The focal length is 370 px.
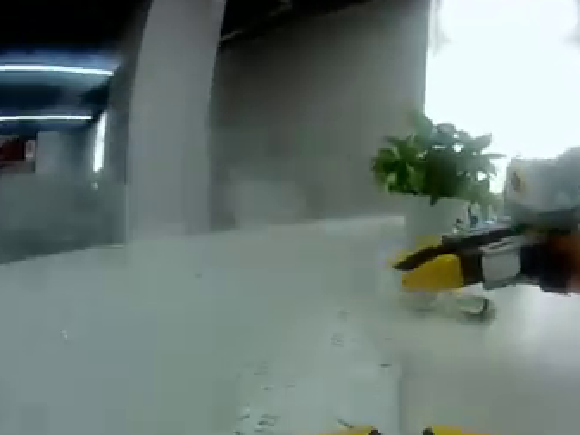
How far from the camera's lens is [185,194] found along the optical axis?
295.5 centimetres

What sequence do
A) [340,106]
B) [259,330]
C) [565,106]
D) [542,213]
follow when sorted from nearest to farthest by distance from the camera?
[542,213], [259,330], [565,106], [340,106]

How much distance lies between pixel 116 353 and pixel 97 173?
0.87 meters

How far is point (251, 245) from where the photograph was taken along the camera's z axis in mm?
817

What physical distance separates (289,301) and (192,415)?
242mm

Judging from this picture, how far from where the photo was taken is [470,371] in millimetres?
243

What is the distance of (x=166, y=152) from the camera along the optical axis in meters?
2.80

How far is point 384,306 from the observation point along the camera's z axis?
40.7 cm

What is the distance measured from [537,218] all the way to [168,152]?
2865 mm

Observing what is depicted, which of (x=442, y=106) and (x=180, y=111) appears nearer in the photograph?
(x=442, y=106)

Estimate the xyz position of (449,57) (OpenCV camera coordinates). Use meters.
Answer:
(1.029, -1.148, 2.213)

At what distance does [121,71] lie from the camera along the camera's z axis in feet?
8.81

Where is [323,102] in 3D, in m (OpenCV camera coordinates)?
(0.229, -0.904, 2.802)

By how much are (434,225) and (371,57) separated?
206.8 centimetres

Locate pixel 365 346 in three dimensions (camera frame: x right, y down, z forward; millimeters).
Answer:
(63, 113, 303)

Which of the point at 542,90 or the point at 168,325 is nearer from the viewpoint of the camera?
the point at 168,325

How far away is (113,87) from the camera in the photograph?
2.79m

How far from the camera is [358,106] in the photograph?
2610mm

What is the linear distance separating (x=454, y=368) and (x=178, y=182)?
288.1cm

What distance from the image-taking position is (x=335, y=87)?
273.2 cm

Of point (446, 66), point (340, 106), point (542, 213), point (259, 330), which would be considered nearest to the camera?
point (542, 213)

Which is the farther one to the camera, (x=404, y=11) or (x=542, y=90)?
(x=404, y=11)

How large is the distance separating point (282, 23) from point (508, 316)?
3345mm
